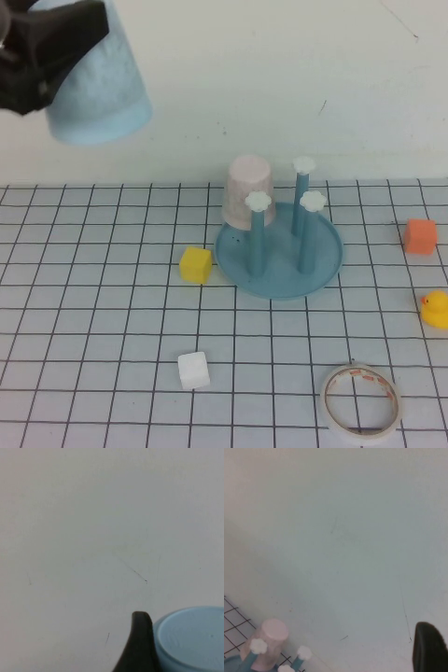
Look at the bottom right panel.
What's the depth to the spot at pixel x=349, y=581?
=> 19.9 inches.
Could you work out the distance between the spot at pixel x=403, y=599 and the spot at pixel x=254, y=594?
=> 13.2 inches.
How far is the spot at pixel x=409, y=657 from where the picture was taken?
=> 18.7 inches.
